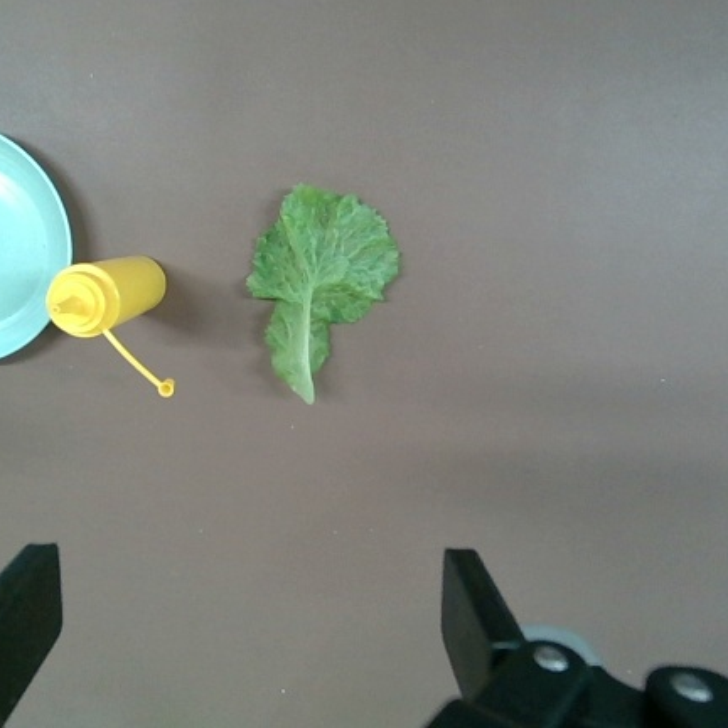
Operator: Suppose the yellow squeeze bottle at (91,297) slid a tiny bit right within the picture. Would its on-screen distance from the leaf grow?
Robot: No.
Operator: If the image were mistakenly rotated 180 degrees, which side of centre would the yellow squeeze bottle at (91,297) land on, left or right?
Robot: Right.
